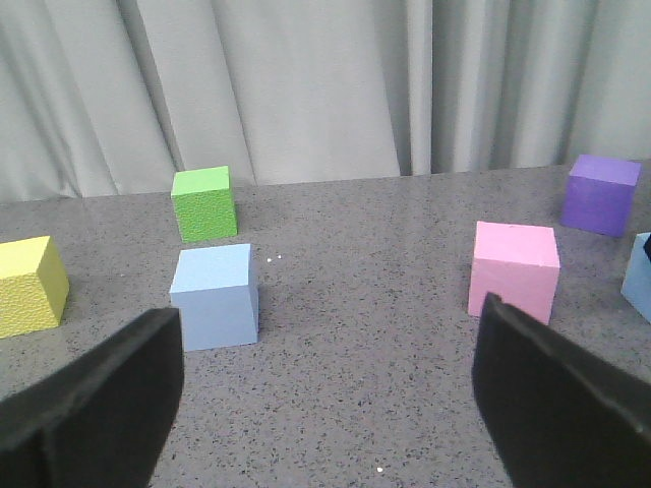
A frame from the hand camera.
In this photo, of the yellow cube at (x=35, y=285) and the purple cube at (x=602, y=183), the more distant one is the purple cube.
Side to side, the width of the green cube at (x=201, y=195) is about 0.06 m.
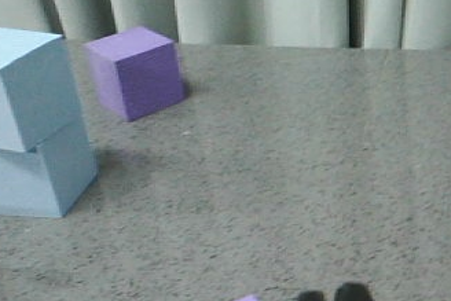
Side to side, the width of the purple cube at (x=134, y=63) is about 0.08 m.
